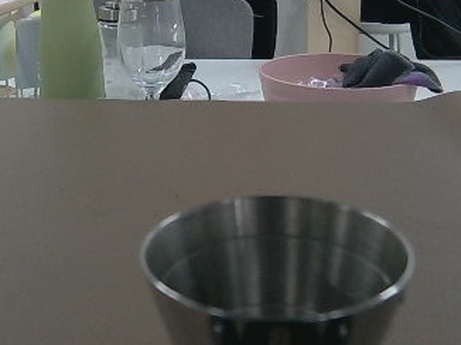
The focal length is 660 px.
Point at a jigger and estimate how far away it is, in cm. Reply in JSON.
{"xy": [279, 289], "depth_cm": 14.6}
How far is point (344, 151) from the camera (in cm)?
50.8
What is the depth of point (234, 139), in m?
0.538
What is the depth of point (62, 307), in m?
0.310
